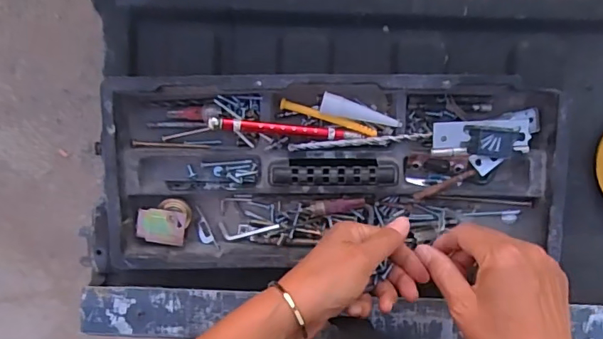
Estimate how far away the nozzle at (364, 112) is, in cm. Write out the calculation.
Opposite edges: (321, 101), (402, 124)
Physical size ≈ 8.0 cm
Size in pixels = √((402 - 321)² + (124 - 101)²) = 84 px
Focal length ≈ 480 px
Depth = focal length × physical size / size in pixels = 480 × 8.0 / 84 = 45.7 cm
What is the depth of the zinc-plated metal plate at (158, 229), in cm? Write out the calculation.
Opposite edges: (136, 227), (185, 227)
Physical size ≈ 4.9 cm
Size in pixels = 185 - 136 = 49 px
Depth = focal length × physical size / size in pixels = 480 × 4.9 / 49 = 48.0 cm
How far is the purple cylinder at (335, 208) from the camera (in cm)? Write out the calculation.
Opposite edges: (304, 210), (365, 202)
Physical size ≈ 6.0 cm
Size in pixels = √((365 - 304)² + (210 - 202)²) = 62 px
Depth = focal length × physical size / size in pixels = 480 × 6.0 / 62 = 46.5 cm
